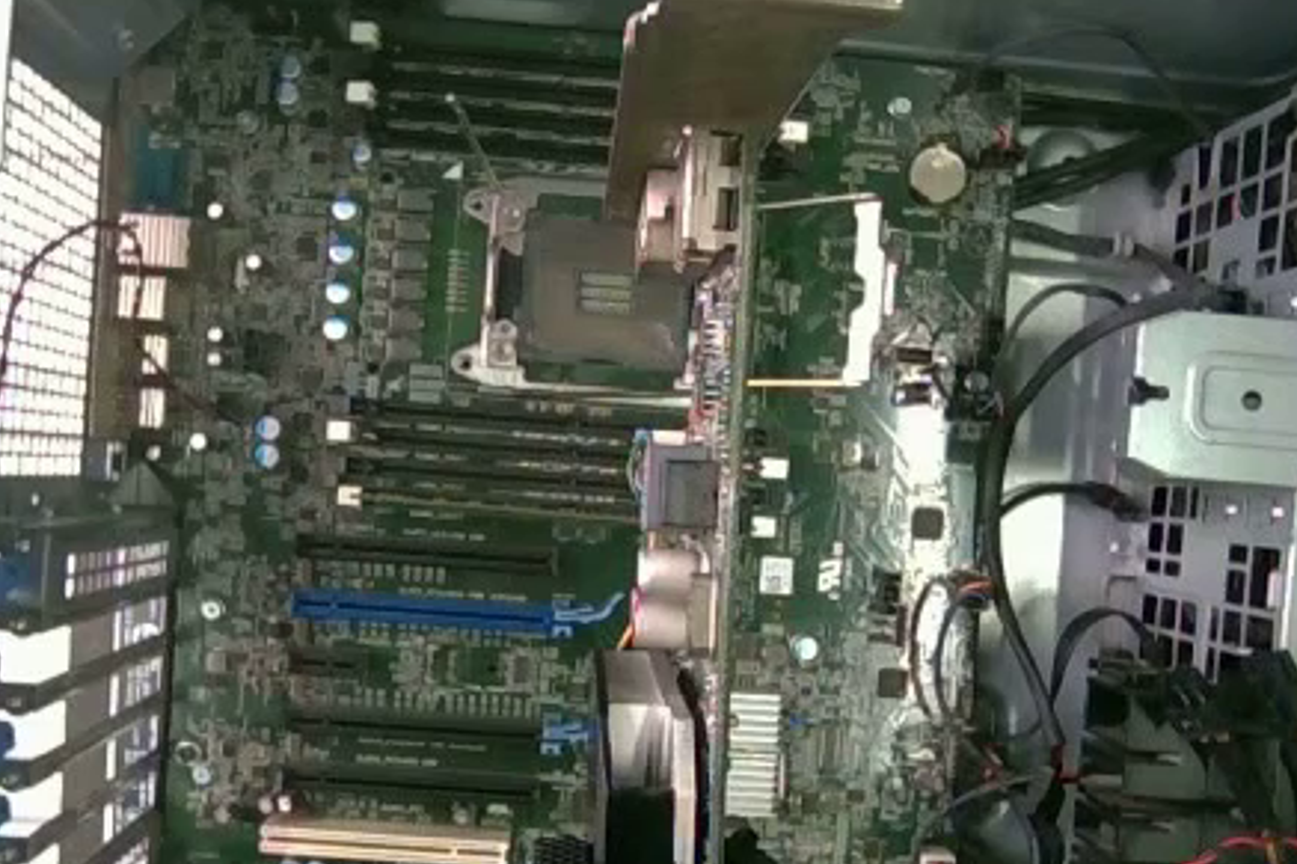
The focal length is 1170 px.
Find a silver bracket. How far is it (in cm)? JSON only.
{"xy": [1248, 402], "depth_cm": 33.7}
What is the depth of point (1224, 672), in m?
0.37
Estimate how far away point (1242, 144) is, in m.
0.39
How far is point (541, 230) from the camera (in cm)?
40.7
